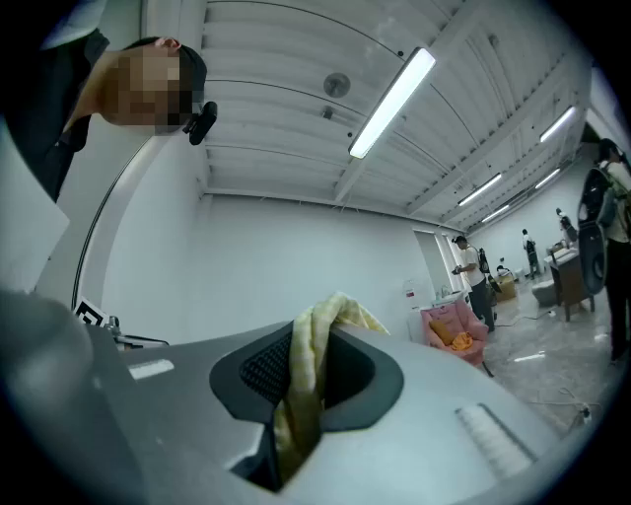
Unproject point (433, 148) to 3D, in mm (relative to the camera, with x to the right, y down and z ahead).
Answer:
(1739, -1475, 1571)

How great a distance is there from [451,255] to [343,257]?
3821 mm

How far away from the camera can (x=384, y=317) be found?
1933mm

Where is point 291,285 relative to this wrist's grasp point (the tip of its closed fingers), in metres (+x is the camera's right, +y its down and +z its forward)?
(-0.258, 0.370, 1.616)

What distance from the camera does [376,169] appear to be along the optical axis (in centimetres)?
197.2

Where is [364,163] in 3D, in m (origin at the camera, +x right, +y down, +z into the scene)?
(0.620, -1.062, 1.630)

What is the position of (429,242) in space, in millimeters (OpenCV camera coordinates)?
(3006, -198, 3313)

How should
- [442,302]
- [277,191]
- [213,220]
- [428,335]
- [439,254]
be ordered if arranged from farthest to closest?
1. [439,254]
2. [442,302]
3. [277,191]
4. [213,220]
5. [428,335]

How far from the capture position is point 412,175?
2092 millimetres

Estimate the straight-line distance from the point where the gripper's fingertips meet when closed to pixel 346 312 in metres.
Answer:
0.034

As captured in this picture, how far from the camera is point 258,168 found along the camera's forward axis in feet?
5.719

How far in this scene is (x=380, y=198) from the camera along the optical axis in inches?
104.09

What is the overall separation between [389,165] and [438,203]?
210.9 centimetres

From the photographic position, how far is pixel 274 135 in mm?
1379

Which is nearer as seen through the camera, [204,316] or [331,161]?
[204,316]

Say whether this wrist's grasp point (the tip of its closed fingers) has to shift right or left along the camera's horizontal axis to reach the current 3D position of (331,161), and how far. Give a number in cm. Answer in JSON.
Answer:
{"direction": "right", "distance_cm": 24.6}

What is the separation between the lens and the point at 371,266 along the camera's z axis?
2231 mm

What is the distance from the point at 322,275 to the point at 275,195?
1.289 meters

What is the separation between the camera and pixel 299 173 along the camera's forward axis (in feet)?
6.328

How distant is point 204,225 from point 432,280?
4207 mm

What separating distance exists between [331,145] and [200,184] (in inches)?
67.99

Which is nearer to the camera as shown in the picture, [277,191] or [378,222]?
[277,191]

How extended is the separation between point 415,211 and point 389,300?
6.662ft

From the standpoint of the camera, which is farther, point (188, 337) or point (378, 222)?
point (378, 222)

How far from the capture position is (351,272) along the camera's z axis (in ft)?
6.769

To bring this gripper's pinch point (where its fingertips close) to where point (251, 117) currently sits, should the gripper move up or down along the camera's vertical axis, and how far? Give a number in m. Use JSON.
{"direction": "up", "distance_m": 1.375}

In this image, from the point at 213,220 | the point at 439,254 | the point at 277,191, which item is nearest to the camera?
the point at 213,220
